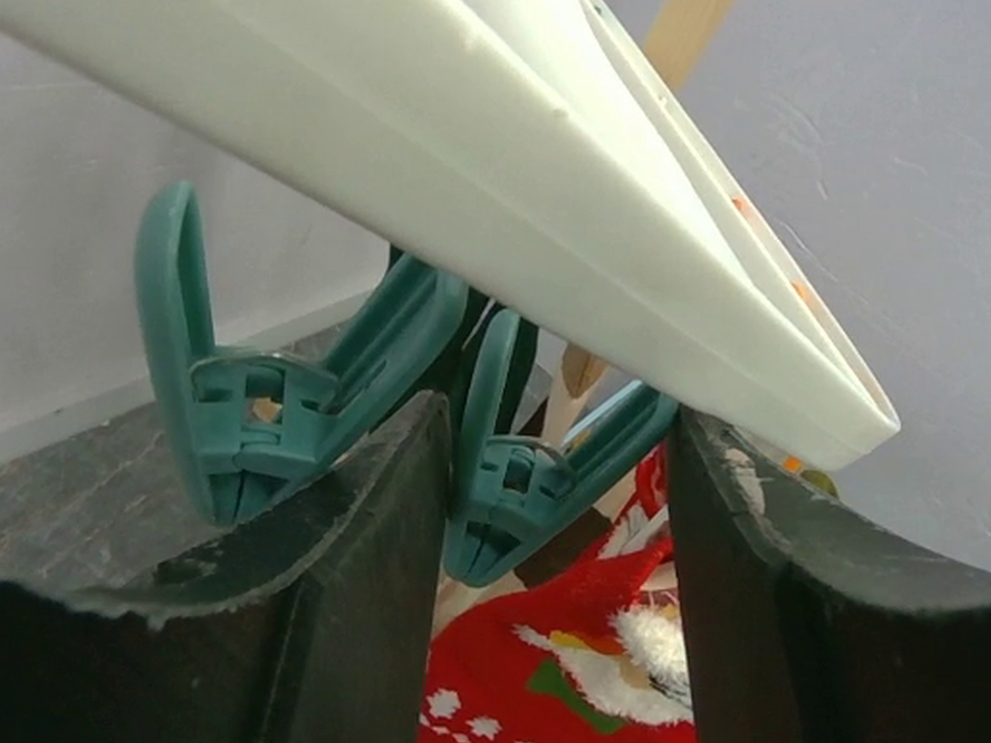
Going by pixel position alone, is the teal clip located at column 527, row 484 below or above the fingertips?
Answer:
Below.
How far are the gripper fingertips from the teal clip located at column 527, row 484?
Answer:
About 1.5 cm.
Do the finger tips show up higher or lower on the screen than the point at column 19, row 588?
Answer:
Higher.
